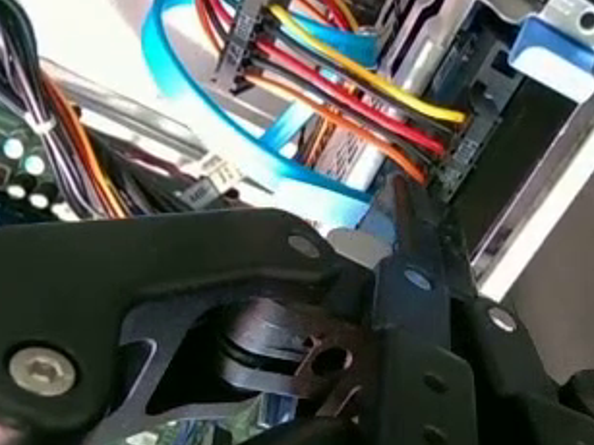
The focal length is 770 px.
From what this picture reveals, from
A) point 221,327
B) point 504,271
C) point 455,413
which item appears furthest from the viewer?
point 504,271

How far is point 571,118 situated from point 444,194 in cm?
3.0

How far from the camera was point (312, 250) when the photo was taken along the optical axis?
11.4cm

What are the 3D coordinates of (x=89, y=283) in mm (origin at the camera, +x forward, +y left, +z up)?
(87, 23, -7)

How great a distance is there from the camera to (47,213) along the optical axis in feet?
1.033

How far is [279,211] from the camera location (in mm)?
119

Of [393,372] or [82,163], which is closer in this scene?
[393,372]

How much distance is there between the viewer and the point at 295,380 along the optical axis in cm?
11.4

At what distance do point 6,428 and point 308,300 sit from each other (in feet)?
0.168

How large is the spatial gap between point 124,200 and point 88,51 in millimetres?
78

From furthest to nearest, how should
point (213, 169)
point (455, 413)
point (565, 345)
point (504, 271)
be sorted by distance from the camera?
1. point (213, 169)
2. point (565, 345)
3. point (504, 271)
4. point (455, 413)

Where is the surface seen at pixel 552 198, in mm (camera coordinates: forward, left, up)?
(160, -54, 5)

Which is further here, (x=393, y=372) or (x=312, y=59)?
(x=312, y=59)

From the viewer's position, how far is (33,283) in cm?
8.4

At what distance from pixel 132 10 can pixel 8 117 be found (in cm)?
6.3

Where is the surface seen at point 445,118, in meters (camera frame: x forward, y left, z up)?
(0.149, -0.029, 0.020)

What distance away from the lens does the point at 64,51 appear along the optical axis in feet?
1.017

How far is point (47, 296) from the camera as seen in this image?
0.083 meters

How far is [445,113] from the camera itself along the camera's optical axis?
0.149 metres

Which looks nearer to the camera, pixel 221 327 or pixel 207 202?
pixel 221 327

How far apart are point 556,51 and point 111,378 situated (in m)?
0.106

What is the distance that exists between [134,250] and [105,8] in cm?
22.9

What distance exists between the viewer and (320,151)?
0.237 meters
